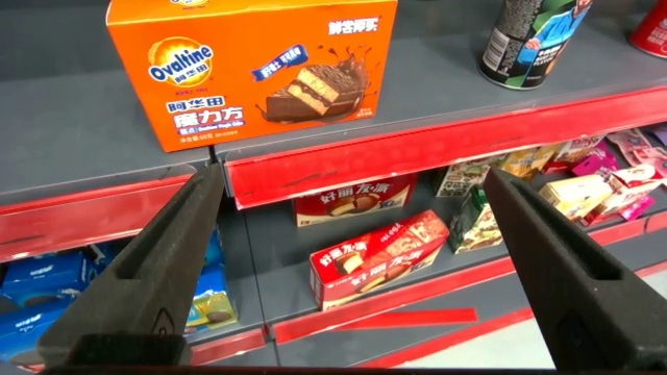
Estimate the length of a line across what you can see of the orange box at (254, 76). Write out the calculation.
Physical size: about 18.1 cm
Edge pixels: (128, 76), (383, 76)
Size in the image = 383 - 128 = 255 px
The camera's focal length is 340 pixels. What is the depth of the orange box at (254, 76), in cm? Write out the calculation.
Distance = focal length * physical size / size in the image = 340 * 18.1 / 255 = 24.1 cm
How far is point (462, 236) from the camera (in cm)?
67.0
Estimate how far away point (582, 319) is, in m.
0.07
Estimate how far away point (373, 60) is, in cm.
26.1
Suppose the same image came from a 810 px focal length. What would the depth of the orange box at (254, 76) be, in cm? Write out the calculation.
Distance = focal length * physical size / size in the image = 810 * 18.1 / 255 = 57.5 cm
